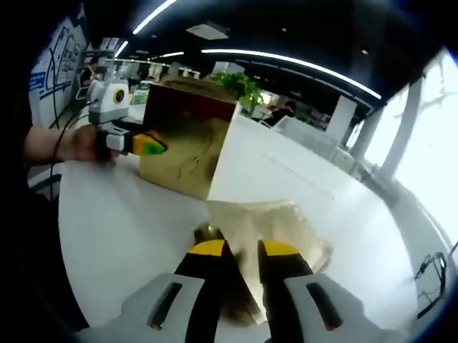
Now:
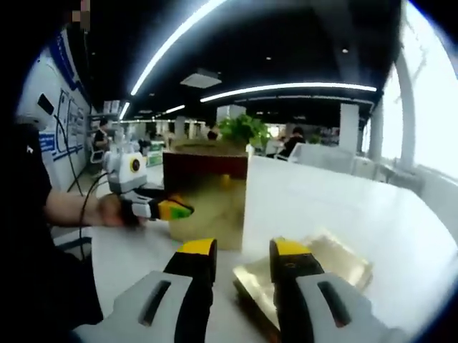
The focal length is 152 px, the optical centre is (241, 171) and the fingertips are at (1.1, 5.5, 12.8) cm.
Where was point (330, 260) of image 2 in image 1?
[292, 235]
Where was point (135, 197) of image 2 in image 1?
[112, 128]
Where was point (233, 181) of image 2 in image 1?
[215, 126]
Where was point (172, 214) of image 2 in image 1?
[145, 148]
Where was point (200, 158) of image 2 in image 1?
[187, 95]
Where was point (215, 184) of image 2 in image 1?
[195, 125]
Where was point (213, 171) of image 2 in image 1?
[197, 111]
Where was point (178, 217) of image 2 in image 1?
[150, 153]
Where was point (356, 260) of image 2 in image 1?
[318, 242]
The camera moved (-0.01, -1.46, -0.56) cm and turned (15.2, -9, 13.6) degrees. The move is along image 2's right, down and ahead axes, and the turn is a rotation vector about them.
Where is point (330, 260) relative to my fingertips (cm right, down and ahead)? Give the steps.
Match in image 1: (292, 235)
Lens distortion: too large to triangulate
Estimated depth ~ 15.6 cm
Right of the camera ~ 12.3 cm
Down from the camera ~ 12.2 cm
From the fingertips = (right, down, depth) - fingertips = (12.3, 12.2, 15.6) - (1.1, 5.5, 12.8) = (11.2, 6.7, 2.8) cm
Between the fingers? no
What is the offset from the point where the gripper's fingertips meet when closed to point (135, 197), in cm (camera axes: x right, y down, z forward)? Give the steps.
Match in image 1: (112, 128)
Lens distortion: too large to triangulate
Estimated depth ~ 20.4 cm
Right of the camera ~ -17.4 cm
Down from the camera ~ 4.3 cm
From the fingertips = (right, down, depth) - fingertips = (-17.4, 4.3, 20.4) - (1.1, 5.5, 12.8) = (-18.5, -1.2, 7.6) cm
Between the fingers? no
